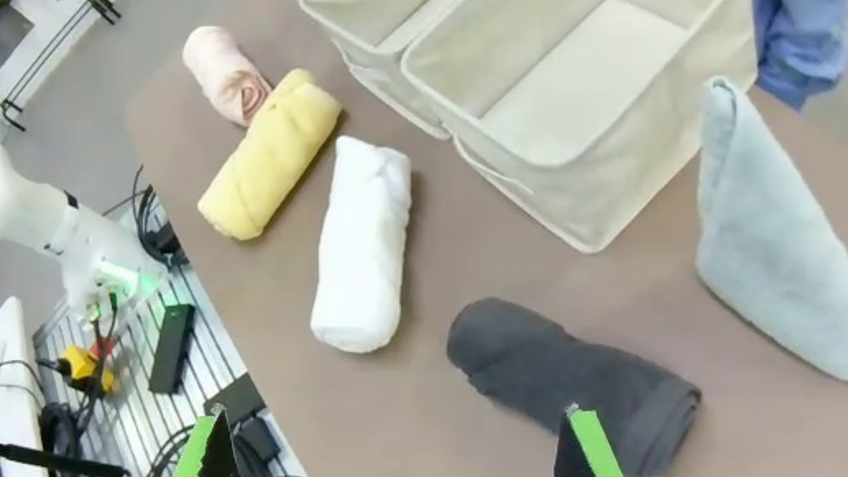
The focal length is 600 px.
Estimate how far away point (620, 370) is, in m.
0.406
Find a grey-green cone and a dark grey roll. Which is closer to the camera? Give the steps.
Grey-green cone: pixel (778, 240), depth ≈ 33.8 cm
Dark grey roll: pixel (572, 382), depth ≈ 41.4 cm
Depths: 33.8 < 41.4
Closer to the camera: grey-green cone
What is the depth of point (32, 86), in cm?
383.2
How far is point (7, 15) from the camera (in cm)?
339.2
